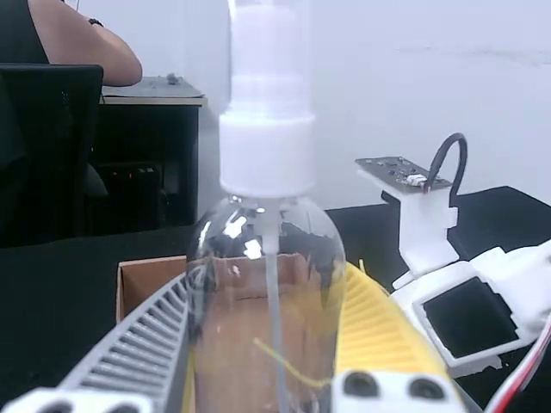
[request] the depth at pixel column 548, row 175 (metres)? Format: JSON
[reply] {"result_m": 0.642}
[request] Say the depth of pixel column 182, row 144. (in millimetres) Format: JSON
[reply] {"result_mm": 1853}
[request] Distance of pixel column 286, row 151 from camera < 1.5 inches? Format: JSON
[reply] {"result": false}
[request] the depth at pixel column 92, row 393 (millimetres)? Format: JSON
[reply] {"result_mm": 72}
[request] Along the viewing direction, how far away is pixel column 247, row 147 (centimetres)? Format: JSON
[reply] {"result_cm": 8.8}
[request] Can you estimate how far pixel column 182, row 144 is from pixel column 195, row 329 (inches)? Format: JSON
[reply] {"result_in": 71.6}
